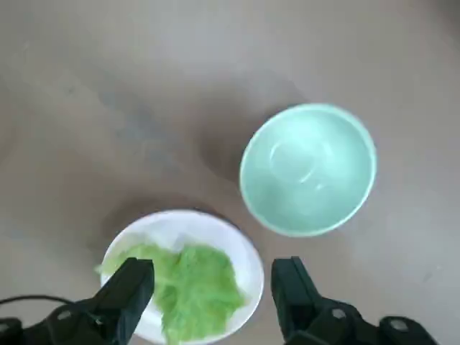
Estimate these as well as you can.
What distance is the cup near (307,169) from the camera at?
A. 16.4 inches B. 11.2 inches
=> B. 11.2 inches
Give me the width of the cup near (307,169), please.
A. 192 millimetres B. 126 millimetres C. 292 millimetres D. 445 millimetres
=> B. 126 millimetres
